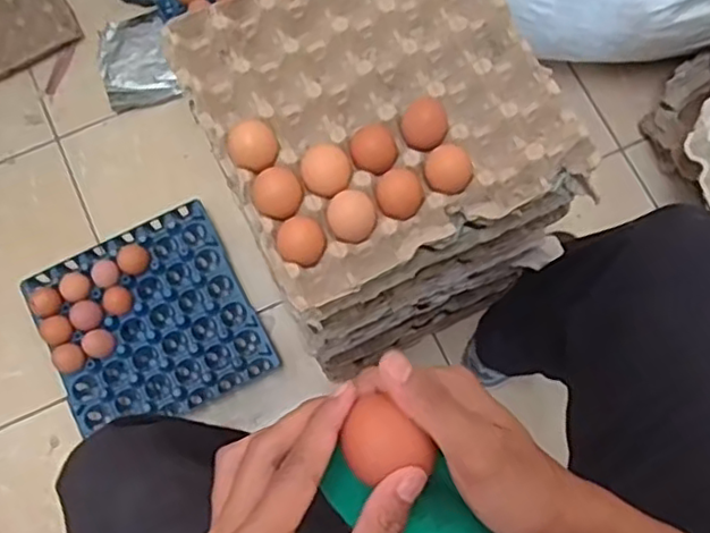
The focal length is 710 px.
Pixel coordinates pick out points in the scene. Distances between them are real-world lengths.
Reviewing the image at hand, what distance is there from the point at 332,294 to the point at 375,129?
15.1 centimetres

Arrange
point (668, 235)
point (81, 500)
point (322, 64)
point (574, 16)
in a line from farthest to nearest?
point (574, 16) → point (322, 64) → point (668, 235) → point (81, 500)

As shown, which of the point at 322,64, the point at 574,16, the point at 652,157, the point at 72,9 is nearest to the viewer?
the point at 322,64

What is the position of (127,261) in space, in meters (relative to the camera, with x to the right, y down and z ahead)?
(-0.336, -0.006, 1.056)

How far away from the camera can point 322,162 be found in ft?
2.06

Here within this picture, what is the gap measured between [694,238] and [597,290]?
0.281ft

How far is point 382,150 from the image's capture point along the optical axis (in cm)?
63.7

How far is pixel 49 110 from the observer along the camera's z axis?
120.7 centimetres

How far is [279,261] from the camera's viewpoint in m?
0.61

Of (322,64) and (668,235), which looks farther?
(322,64)

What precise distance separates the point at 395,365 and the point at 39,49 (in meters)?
1.12

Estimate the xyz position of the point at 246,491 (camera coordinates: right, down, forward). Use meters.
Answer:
(-0.049, 0.101, 0.312)

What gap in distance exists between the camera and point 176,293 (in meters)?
1.05

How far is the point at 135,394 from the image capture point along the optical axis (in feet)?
3.33

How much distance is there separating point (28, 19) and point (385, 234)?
903 millimetres

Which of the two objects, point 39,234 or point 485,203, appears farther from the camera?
point 39,234

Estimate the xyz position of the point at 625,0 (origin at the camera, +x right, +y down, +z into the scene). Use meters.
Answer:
(0.364, -0.356, 0.978)

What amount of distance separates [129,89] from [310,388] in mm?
586

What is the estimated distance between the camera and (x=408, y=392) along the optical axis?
316 millimetres

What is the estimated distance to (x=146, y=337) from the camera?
1032mm

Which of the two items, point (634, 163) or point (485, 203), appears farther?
point (634, 163)

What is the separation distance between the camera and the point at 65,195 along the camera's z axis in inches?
45.75

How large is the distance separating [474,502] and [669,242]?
0.36 metres
